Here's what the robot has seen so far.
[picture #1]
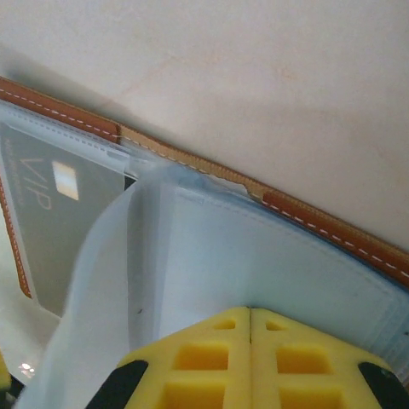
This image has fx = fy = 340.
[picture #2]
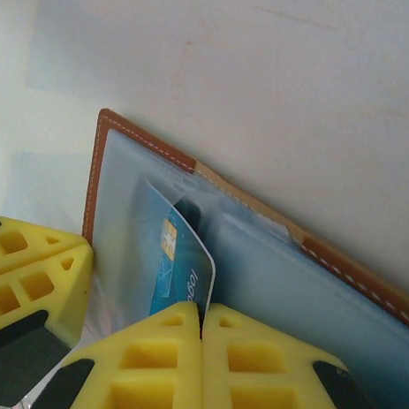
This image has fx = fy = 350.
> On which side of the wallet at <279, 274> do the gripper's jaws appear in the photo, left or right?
Left
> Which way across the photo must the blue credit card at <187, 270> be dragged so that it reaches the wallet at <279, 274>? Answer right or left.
Right
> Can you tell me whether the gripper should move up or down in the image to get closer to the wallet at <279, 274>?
Up
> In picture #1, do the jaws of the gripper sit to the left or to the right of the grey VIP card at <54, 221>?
Right
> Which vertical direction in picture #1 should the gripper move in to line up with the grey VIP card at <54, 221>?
Up
